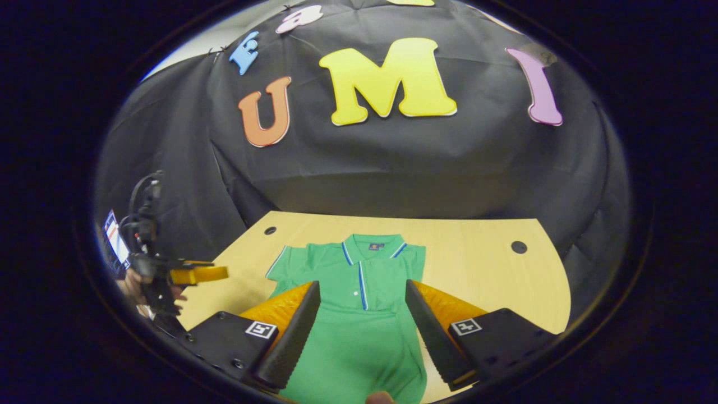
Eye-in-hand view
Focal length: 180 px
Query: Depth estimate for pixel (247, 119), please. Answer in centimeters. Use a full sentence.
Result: Relative to the camera, pixel (247, 119) sits at a depth of 56.2 centimeters.
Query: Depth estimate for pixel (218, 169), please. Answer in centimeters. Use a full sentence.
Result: Relative to the camera, pixel (218, 169) sits at a depth of 67.6 centimeters.
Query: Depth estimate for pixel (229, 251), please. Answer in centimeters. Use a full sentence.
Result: Relative to the camera, pixel (229, 251) sits at a depth of 53.0 centimeters.
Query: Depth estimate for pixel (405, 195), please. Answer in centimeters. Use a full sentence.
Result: Relative to the camera, pixel (405, 195) sits at a depth of 54.1 centimeters.
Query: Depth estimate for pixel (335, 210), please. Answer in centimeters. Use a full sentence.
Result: Relative to the camera, pixel (335, 210) sits at a depth of 66.9 centimeters.
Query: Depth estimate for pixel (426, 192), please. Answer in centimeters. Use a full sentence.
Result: Relative to the camera, pixel (426, 192) sits at a depth of 51.2 centimeters.
